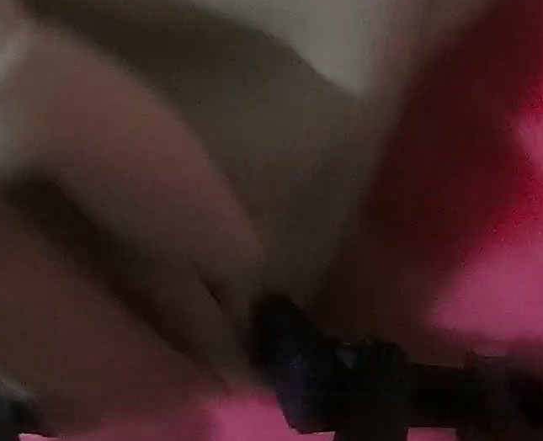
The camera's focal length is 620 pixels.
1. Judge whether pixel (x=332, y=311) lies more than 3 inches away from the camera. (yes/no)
Yes
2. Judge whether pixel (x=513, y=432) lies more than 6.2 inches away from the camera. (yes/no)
No
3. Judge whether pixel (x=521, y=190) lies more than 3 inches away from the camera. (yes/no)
Yes
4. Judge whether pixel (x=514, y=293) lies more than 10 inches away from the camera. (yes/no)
No
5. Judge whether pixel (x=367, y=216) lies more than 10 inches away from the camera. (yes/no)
No
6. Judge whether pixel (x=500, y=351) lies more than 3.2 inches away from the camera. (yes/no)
Yes
